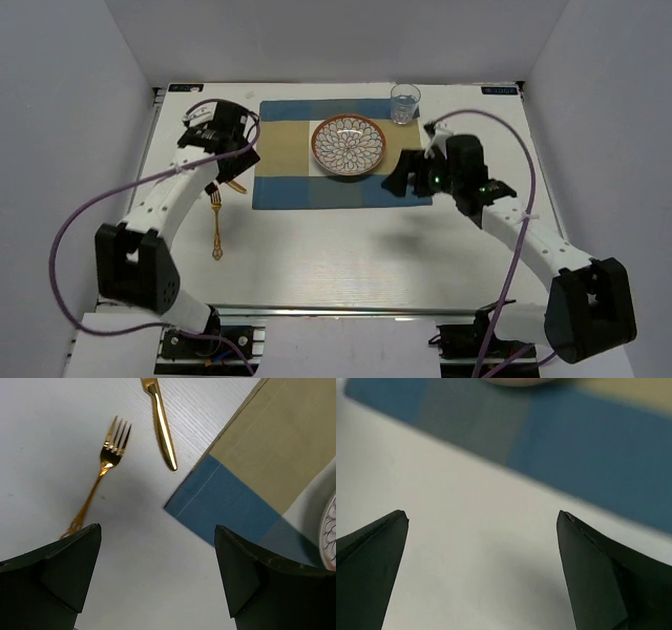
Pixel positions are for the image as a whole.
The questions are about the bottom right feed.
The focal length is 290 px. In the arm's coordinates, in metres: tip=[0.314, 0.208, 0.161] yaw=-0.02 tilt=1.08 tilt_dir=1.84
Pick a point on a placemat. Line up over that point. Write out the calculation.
Placemat: at (613, 458)
Going straight down, the gripper lands at: (558, 519)
Offset right in the image ≈ 0.051 m
Offset up in the image ≈ 0.052 m
Image right, in the arm's axes = (cos(yaw), sin(yaw)) = (cos(-0.02), sin(-0.02)) = (1.000, -0.020)
Image up, in the arm's axes = (-sin(yaw), cos(yaw)) = (0.020, 1.000)
Move = offset right × image right + offset up × image up = 0.051 × (1.000, -0.020) + 0.052 × (0.020, 1.000) = (0.052, 0.051) m
New position = tip + move = (0.314, 0.208) + (0.052, 0.051) = (0.366, 0.259) m
Distance to move = √(0.052² + 0.051²) = 0.073 m
Lined up to begin with (within 0.02 m)? 0.073 ≥ 0.02, so no
